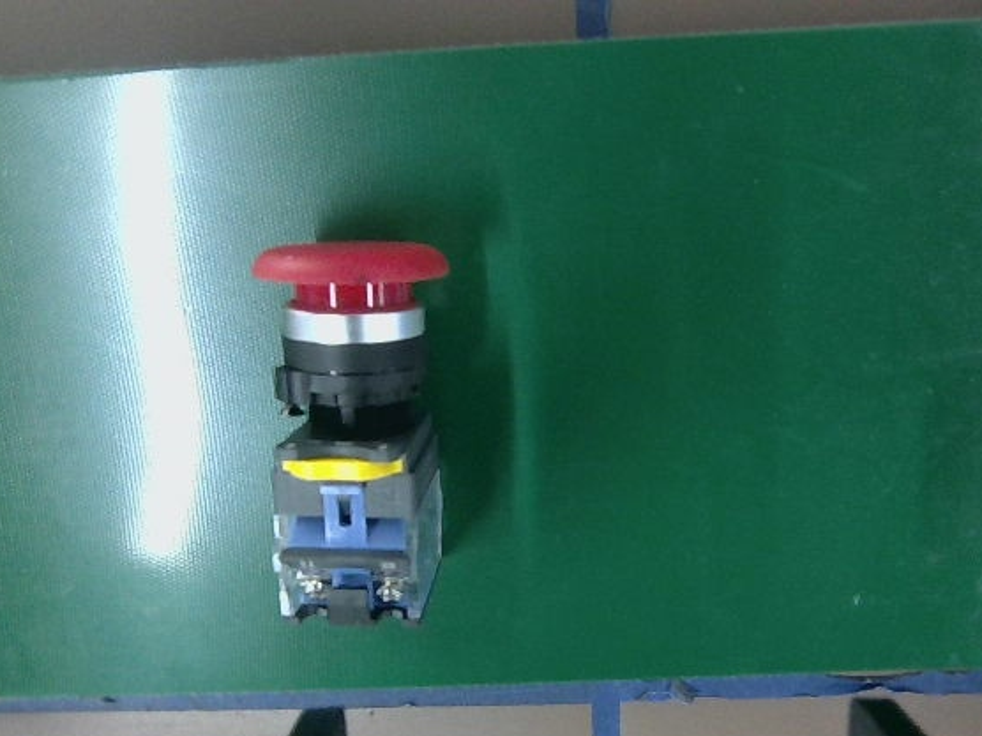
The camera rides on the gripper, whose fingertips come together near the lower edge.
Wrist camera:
Horizontal and vertical move so the jaws point at the red button seen at (352, 450)?
Answer:
4.7cm to the left and 5.2cm up, roughly.
How far away along the pointing direction is the red button seen at (352, 450) from the gripper fingertips?
Answer:
Approximately 0.6cm.
